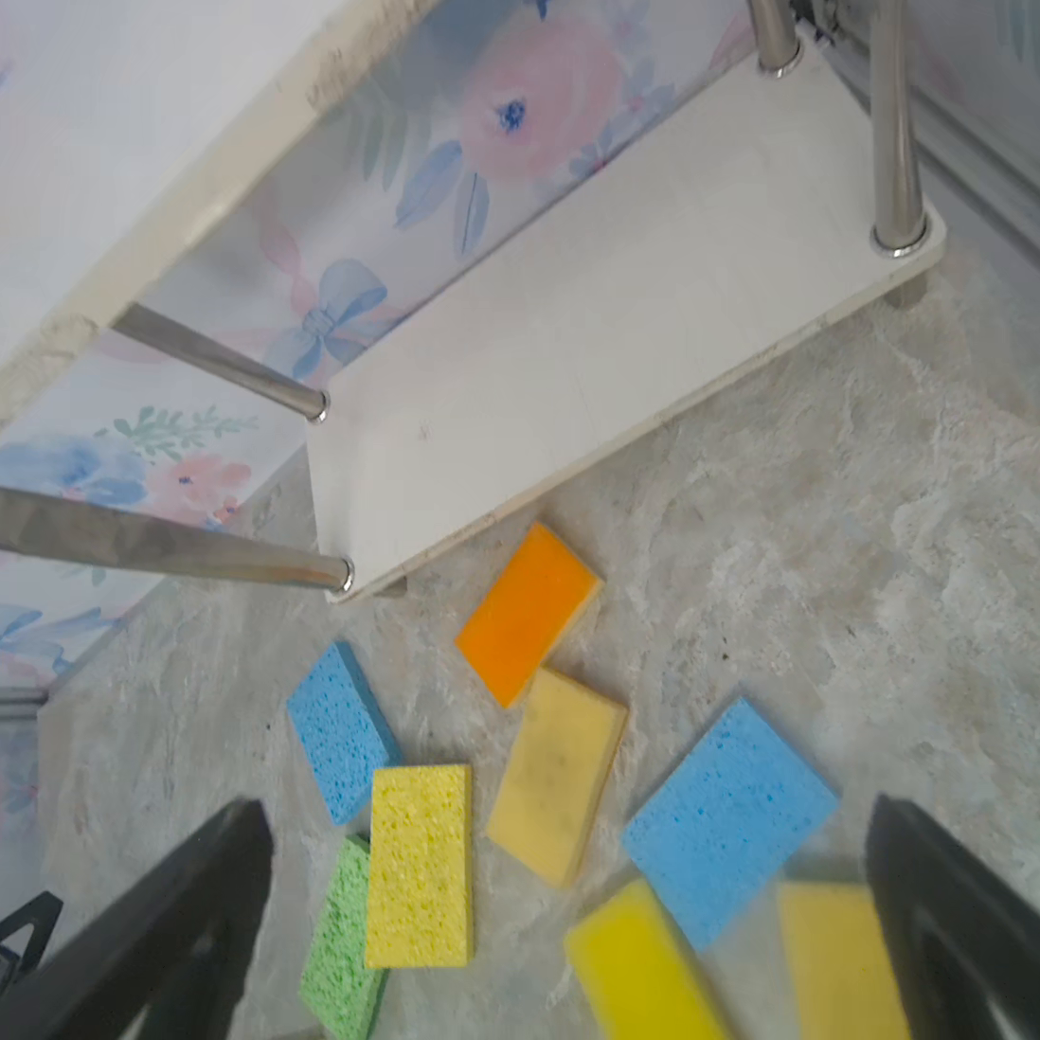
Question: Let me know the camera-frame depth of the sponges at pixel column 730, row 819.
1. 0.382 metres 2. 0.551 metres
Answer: 1

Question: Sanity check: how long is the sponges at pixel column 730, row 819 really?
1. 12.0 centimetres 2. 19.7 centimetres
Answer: 1

